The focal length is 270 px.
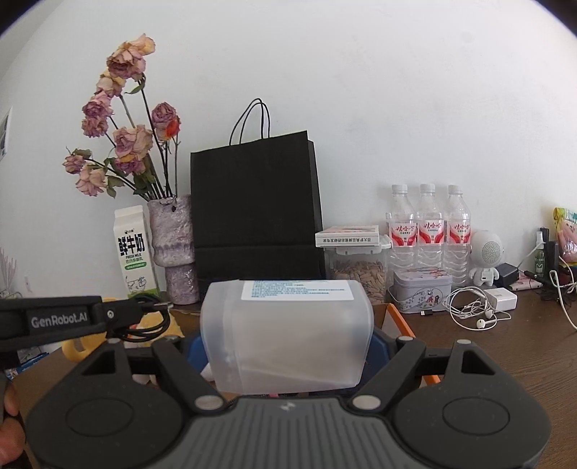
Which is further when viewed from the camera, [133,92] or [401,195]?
[401,195]

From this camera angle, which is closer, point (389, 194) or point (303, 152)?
point (303, 152)

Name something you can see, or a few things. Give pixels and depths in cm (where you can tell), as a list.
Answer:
- cable [144,317]
- tin [422,290]: 42.7 cm
- seed jar [357,267]: 46.4 cm
- translucent white plastic jug [288,335]: 11.1 cm

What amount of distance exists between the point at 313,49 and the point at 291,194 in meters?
0.379

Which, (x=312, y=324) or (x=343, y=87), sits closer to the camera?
(x=312, y=324)

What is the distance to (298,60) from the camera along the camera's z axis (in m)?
0.493

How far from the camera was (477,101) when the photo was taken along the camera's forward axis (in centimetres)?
42.4

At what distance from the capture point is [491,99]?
16.18 inches

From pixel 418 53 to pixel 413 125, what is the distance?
0.198m

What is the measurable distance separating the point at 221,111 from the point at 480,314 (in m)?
0.694

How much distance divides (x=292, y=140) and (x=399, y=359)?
17.08 inches

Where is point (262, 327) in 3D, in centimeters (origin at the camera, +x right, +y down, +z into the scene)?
(-1.1, 2.8, 11.0)

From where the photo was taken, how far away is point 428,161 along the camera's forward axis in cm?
49.1

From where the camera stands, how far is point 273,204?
477 millimetres

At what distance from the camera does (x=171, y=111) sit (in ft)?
1.330

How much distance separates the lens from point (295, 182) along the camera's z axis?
0.454 metres

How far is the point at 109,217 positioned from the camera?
0.702m

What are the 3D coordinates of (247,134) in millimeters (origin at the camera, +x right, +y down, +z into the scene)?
(-93, -284, 552)
